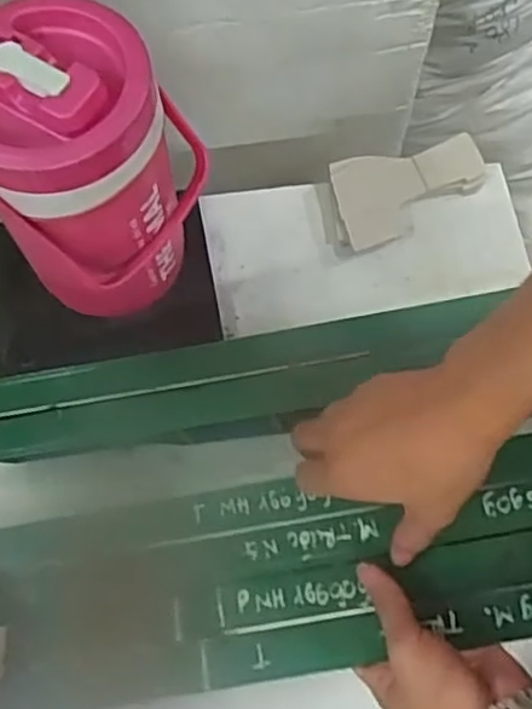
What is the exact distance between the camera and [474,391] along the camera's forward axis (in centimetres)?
40.7

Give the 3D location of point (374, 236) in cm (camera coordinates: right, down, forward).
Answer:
(10.1, -11.0, 69.4)

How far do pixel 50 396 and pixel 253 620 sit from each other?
0.772 feet

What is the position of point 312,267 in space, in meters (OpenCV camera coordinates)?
(0.043, -0.081, 0.699)

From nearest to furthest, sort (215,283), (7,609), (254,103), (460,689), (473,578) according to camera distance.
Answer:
(460,689)
(473,578)
(7,609)
(215,283)
(254,103)

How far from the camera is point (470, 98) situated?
1.16m

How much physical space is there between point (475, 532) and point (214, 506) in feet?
0.59

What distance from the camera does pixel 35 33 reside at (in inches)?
18.68

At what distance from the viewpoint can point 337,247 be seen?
27.56 inches

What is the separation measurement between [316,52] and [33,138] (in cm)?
38.7

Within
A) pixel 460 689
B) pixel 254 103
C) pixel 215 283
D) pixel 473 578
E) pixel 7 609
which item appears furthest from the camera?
pixel 254 103

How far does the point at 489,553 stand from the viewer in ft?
1.70

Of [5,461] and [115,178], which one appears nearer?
[115,178]

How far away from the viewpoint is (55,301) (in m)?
0.66

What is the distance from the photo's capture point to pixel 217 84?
0.77m

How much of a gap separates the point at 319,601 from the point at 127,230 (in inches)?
11.35

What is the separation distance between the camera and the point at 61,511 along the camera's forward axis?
623 millimetres

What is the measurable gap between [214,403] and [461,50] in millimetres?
749

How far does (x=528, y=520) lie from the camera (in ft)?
1.71

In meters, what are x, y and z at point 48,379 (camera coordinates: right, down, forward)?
(-0.178, 0.020, 0.614)

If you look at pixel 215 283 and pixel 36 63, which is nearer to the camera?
pixel 36 63

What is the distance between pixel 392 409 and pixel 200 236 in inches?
11.80

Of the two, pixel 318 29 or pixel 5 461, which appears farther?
pixel 318 29
